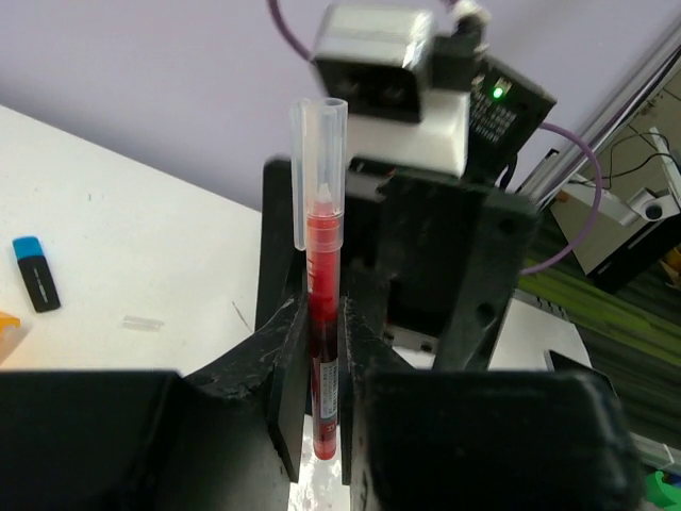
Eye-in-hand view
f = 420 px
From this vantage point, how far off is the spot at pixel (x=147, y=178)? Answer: 67.8cm
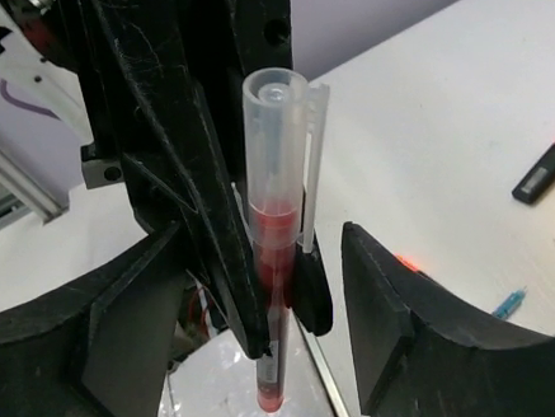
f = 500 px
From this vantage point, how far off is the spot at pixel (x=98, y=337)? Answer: 7.9cm
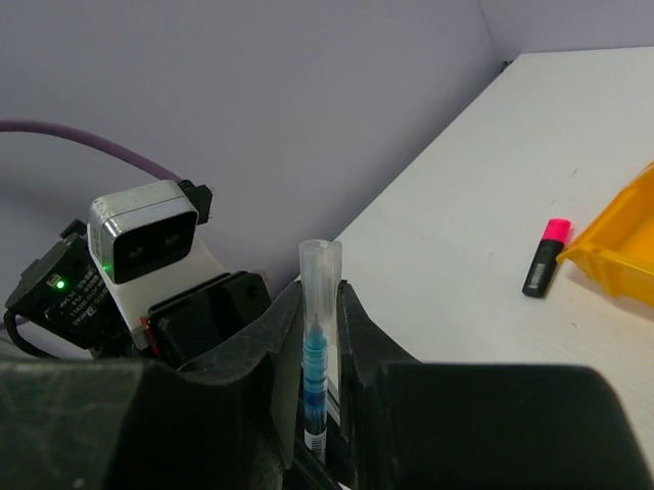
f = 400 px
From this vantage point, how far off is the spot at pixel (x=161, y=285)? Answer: 20.6cm
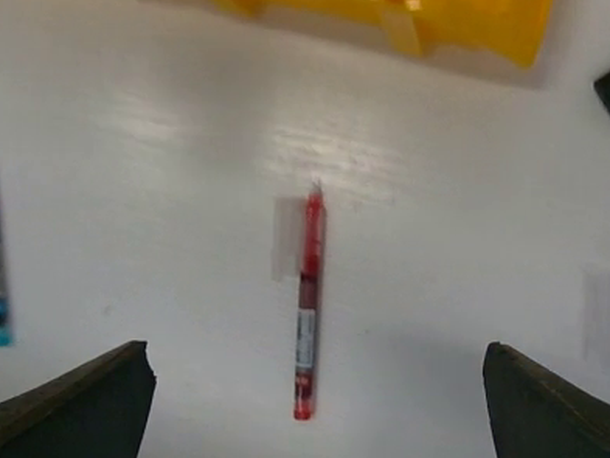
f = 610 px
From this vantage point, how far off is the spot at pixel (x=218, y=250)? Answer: 32.4cm
